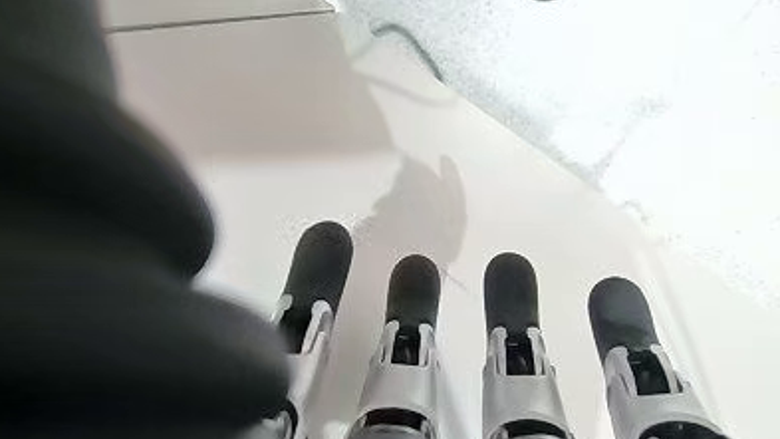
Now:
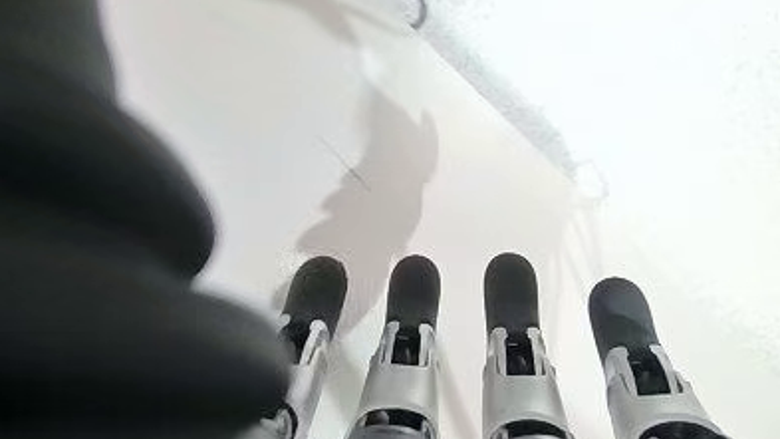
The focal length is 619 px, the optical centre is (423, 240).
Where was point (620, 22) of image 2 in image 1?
[666, 52]
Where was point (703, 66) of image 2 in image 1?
[761, 82]
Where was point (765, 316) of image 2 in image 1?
out of view
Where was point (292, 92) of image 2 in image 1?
[362, 190]
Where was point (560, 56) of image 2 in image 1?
[608, 95]
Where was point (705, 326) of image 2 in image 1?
out of view
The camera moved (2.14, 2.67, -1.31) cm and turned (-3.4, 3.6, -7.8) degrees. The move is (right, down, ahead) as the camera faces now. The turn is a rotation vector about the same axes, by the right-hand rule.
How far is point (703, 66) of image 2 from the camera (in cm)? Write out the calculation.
Same point in image 1: (761, 82)
Lens distortion: too large to triangulate
Depth: about 56.0 cm
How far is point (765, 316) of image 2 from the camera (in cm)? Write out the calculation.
Same point in image 1: out of view, so can't triangulate
Depth: about 66.2 cm
